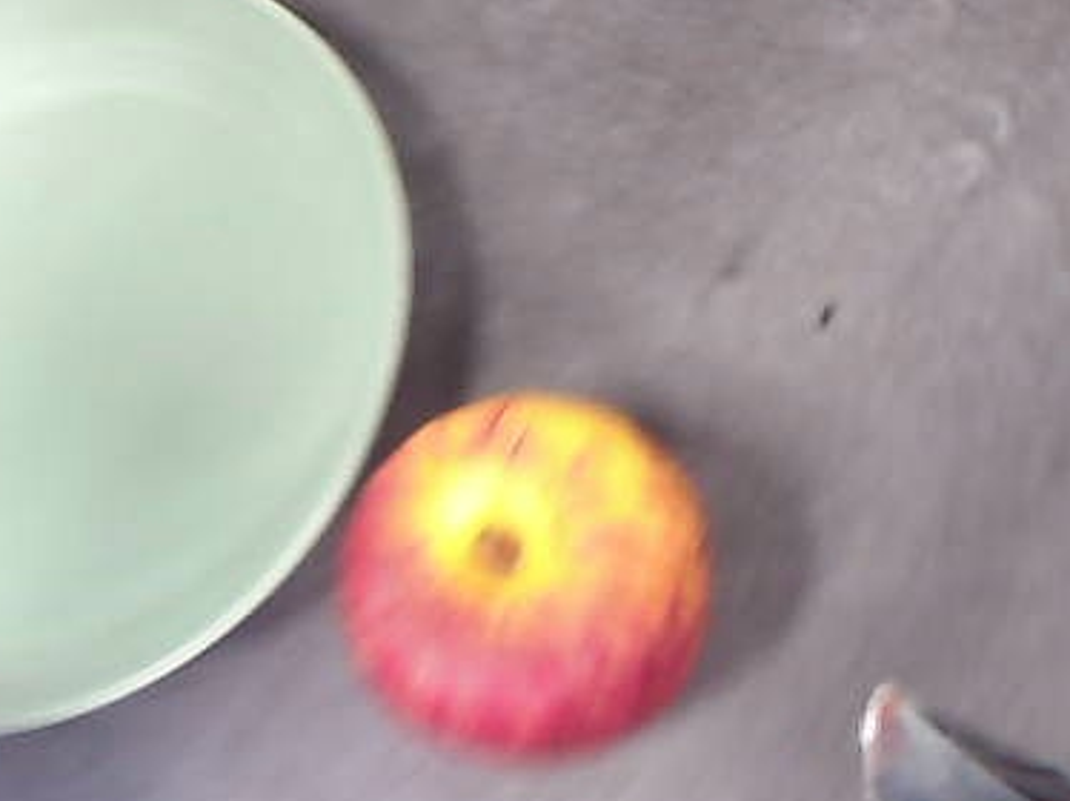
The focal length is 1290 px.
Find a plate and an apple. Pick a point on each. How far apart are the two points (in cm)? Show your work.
Plate: pixel (24, 321), depth ≈ 34.4 cm
Apple: pixel (527, 567), depth ≈ 23.2 cm
Gap across the image ≈ 13.8 cm
Depth gap = 34.4 − 23.2 = 11.2 cm
Total distance = √(gap across the image² + depth gap²) = √(13.8² + 11.2²) = 17.8 cm
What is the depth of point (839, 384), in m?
0.289
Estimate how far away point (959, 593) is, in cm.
27.3
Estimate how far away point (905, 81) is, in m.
0.304
